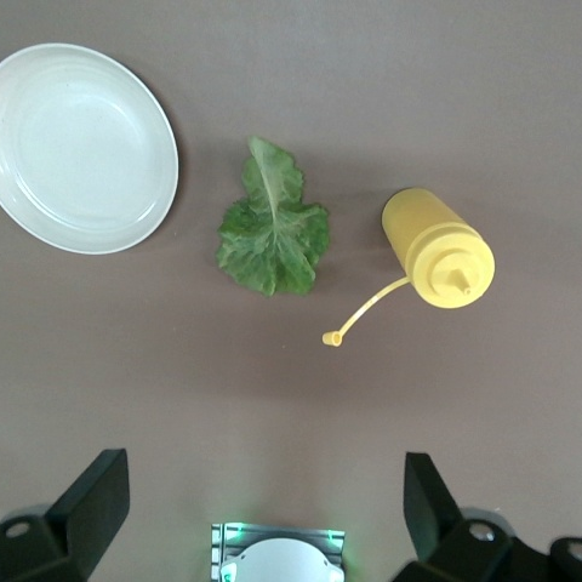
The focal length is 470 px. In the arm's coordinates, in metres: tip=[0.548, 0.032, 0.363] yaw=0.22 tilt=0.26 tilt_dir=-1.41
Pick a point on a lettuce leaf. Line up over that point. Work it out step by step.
Lettuce leaf: pixel (273, 235)
Where the gripper would land: (293, 225)
Offset right in the image ≈ -0.021 m
Offset up in the image ≈ -0.011 m
Image right, in the arm's axes = (cos(yaw), sin(yaw)) = (cos(0.22), sin(0.22)) = (0.976, 0.218)
Image up, in the arm's axes = (-sin(yaw), cos(yaw)) = (-0.218, 0.976)
Move = offset right * image right + offset up * image up = -0.021 * (0.976, 0.218) + (-0.011) * (-0.218, 0.976) = (-0.018, -0.015) m
Target = tip + move = (0.548, 0.032) + (-0.018, -0.015) = (0.530, 0.017) m
Length of the move = sqrt((-0.018)^2 + (-0.015)^2) = 0.023 m
Lined up to begin with (within 0.02 m)? 0.023 >= 0.02, so no
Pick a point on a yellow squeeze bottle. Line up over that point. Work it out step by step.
Yellow squeeze bottle: pixel (446, 260)
Where the gripper would land: (293, 225)
Offset right in the image ≈ 0.115 m
Offset up in the image ≈ 0.011 m, ignoring height (the point only appears below the landing spot because of the viewpoint)
Image right, in the arm's axes = (cos(yaw), sin(yaw)) = (cos(0.22), sin(0.22)) = (0.976, 0.218)
Image up, in the arm's axes = (-sin(yaw), cos(yaw)) = (-0.218, 0.976)
Move = offset right * image right + offset up * image up = 0.115 * (0.976, 0.218) + 0.011 * (-0.218, 0.976) = (0.110, 0.036) m
Target = tip + move = (0.548, 0.032) + (0.110, 0.036) = (0.658, 0.068) m
Length of the move = sqrt(0.110^2 + 0.036^2) = 0.116 m
Lined up to begin with (within 0.02 m)? 0.116 >= 0.02, so no
